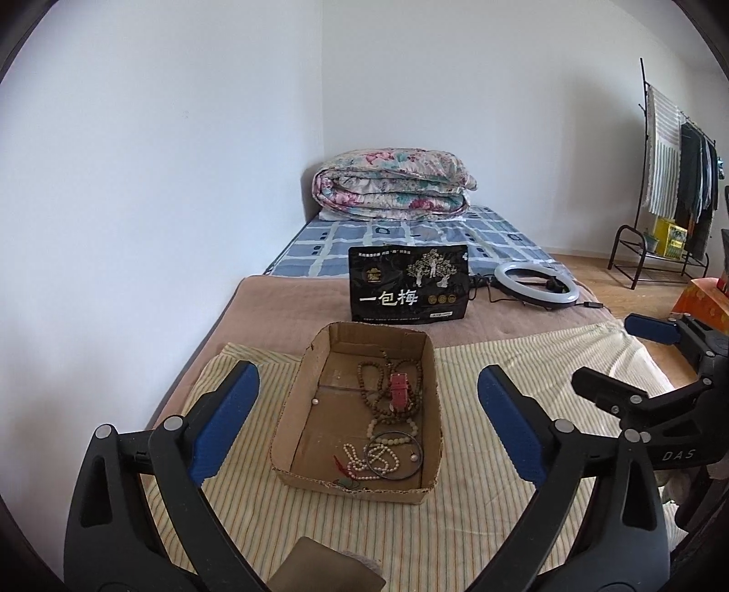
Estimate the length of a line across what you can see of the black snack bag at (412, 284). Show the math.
Actual size ~ 23.5 cm
Edges: (350, 284), (469, 284)
Size in the image = 469 - 350 = 119 px
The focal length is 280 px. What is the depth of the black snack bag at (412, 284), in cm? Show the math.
Distance from the camera = focal length * actual size / size in the image = 280 * 23.5 / 119 = 55.3 cm
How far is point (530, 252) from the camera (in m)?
0.945
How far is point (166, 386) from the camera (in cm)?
37.3
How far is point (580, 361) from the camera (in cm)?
40.5
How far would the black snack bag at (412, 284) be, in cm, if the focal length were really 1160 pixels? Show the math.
Distance from the camera = focal length * actual size / size in the image = 1160 * 23.5 / 119 = 229.1 cm
